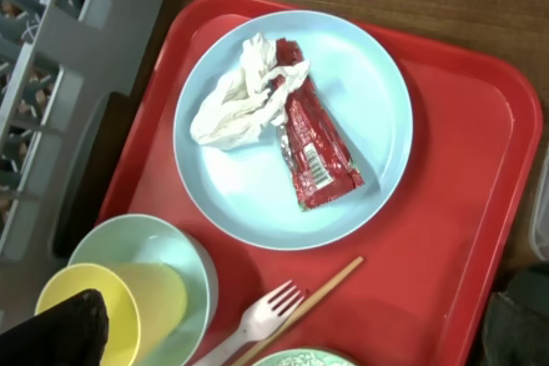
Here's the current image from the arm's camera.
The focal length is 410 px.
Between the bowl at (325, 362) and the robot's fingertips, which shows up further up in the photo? the robot's fingertips
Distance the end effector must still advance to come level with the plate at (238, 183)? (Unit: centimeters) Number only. 21.7
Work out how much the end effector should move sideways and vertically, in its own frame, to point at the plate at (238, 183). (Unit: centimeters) 4.6 to the left; 7.8 down
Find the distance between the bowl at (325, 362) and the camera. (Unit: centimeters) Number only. 28.3
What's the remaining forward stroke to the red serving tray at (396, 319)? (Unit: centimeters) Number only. 14.7
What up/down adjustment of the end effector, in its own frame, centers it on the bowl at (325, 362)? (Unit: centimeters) 17.5 down
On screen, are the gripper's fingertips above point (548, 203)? no
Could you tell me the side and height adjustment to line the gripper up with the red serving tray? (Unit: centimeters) 7.3 to the right; 15.3 down
